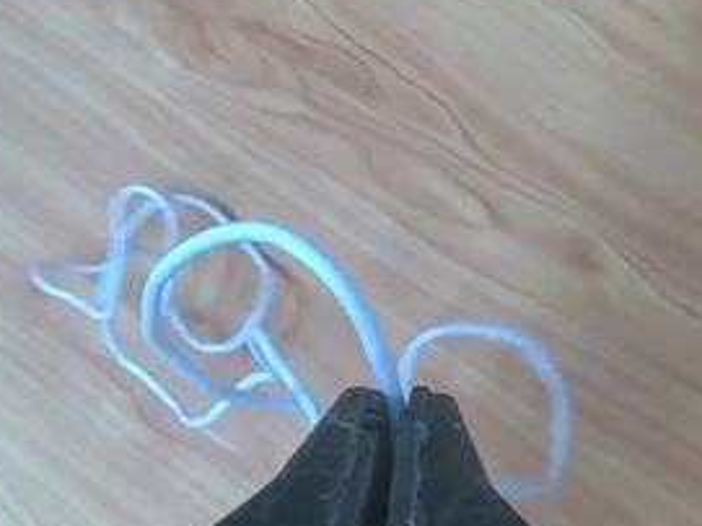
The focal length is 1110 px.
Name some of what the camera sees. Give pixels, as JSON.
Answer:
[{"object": "white cable", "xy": [244, 229]}]

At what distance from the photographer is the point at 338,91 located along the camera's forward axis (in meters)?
0.351

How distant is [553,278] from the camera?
0.326 metres

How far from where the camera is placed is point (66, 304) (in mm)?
378

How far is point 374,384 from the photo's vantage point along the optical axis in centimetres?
34.1

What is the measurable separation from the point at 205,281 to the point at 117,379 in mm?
45

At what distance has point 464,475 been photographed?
4.28 inches

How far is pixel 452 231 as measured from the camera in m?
0.336

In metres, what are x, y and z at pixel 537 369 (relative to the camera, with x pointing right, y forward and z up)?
(0.056, 0.326, -0.031)

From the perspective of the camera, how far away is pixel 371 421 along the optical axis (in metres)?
0.129

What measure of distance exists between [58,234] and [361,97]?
11.4 centimetres

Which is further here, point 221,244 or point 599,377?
point 221,244

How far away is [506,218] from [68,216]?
14.8cm

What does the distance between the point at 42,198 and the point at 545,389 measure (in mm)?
181

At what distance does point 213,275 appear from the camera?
36.1 centimetres

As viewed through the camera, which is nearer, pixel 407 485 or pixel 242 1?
pixel 407 485

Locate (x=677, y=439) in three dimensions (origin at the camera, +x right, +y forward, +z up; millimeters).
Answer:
(94, 312, -50)
